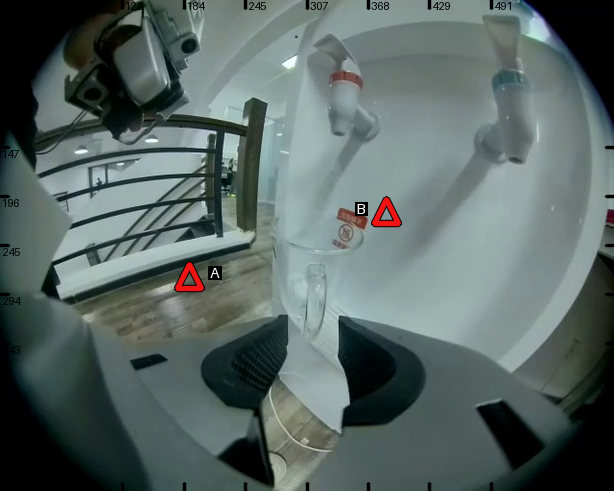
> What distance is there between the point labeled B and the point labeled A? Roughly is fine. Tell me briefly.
Somewhere around 105 centimeters.
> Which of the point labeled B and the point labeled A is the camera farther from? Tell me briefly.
The more distant is the point labeled A.
